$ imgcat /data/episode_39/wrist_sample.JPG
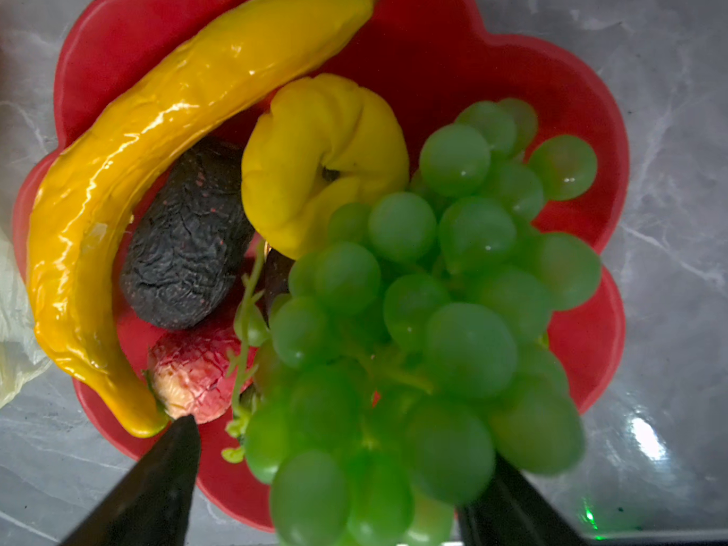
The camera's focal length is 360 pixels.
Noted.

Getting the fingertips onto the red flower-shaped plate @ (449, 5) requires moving 4.4 centimeters right, 9.6 centimeters up and 7.2 centimeters forward.
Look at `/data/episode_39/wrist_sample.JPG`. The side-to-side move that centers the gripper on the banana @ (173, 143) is 5.1 centimeters left.
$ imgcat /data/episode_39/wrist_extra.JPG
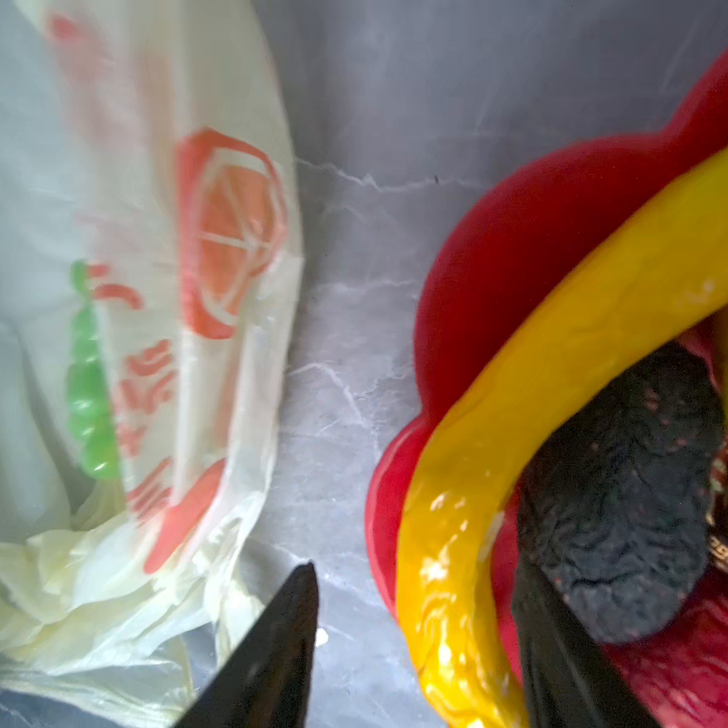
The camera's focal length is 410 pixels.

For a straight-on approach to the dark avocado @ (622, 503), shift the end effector 5.5 centimeters right and 0.8 centimeters up.
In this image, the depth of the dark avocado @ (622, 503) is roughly 10.5 centimeters.
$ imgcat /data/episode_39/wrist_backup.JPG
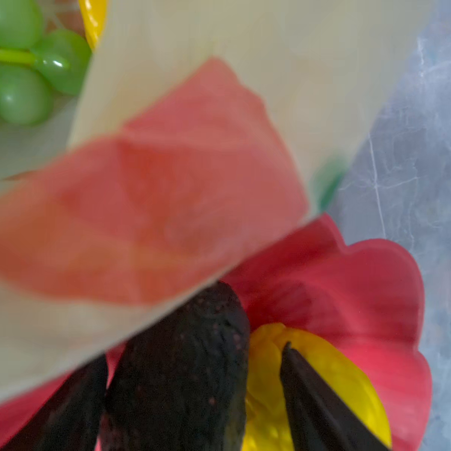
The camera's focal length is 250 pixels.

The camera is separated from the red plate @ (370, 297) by 13.0 centimeters.
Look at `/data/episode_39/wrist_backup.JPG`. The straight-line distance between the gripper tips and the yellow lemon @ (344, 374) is 6.3 centimeters.
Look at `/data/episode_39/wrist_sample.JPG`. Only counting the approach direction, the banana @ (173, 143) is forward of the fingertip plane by 6.7 centimeters.
